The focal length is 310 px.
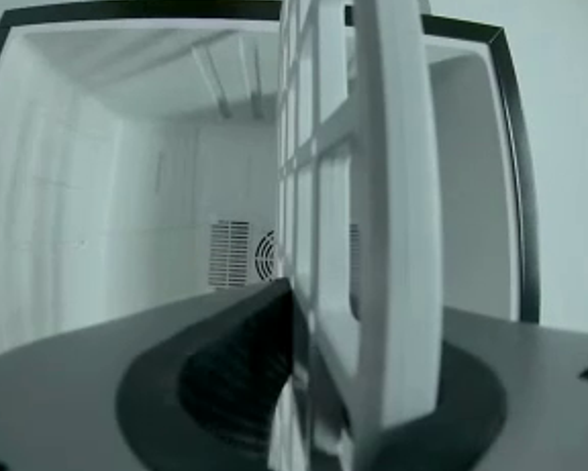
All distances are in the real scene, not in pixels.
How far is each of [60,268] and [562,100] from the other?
4.029 ft

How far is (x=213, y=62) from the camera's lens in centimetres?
22.9

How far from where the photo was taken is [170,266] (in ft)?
1.278

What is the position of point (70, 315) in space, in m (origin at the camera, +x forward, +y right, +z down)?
(0.331, -0.254, 0.108)

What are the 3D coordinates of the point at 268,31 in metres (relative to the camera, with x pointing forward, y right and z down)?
(0.186, -0.019, -0.144)

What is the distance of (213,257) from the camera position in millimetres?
391

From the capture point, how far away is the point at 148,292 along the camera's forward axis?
39.0 cm

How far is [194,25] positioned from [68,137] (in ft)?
0.665

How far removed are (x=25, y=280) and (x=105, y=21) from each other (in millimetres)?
244

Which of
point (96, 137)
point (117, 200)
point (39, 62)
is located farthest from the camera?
point (117, 200)

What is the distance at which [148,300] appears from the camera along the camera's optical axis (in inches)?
15.38

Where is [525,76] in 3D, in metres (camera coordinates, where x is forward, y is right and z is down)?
(0.698, 0.699, -0.418)

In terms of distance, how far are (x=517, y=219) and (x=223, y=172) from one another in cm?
32.1

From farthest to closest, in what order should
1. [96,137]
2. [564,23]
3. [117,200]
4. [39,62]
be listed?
[564,23], [117,200], [96,137], [39,62]

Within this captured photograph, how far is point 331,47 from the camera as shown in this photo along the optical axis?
0.081 m

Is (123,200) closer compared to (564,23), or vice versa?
(123,200)

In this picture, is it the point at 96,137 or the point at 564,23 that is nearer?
the point at 96,137

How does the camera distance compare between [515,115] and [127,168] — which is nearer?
[515,115]

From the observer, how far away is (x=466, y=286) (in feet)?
0.848

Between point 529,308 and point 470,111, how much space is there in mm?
162

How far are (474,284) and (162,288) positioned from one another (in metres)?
0.344

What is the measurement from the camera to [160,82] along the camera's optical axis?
26.5cm

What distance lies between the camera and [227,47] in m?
0.207
